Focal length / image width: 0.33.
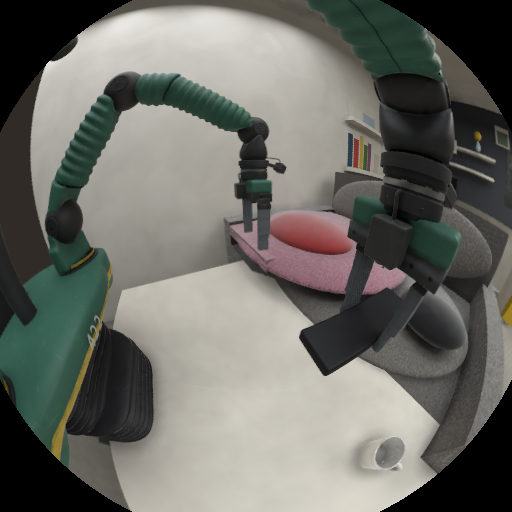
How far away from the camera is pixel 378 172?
5.148 feet

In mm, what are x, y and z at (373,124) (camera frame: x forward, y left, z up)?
(1210, -1342, 1502)

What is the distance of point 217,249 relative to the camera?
1.141 m

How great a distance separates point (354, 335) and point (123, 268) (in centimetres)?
121.5

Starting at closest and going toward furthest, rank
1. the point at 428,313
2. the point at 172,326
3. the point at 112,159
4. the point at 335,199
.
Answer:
1. the point at 428,313
2. the point at 172,326
3. the point at 112,159
4. the point at 335,199

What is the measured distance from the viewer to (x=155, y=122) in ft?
2.013

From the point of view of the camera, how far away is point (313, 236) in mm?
612

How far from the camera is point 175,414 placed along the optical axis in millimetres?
235

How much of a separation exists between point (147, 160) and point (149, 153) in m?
0.041

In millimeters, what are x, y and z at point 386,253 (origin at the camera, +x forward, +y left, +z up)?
(103, -98, 2)

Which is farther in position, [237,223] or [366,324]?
[237,223]

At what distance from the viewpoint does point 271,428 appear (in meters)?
0.225

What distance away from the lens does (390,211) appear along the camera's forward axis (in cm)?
10.6

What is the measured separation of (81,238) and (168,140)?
728mm

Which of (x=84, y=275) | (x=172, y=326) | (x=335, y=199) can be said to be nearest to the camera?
(x=84, y=275)

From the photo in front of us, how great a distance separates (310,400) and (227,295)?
44.4cm

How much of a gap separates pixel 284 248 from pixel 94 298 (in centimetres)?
59.7

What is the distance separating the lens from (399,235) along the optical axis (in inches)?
3.52

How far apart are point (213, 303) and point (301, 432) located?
1.577 feet

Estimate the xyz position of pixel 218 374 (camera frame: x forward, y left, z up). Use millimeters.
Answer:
(346, 93, -293)

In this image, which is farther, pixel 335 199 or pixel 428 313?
pixel 335 199

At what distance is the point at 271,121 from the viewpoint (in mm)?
879
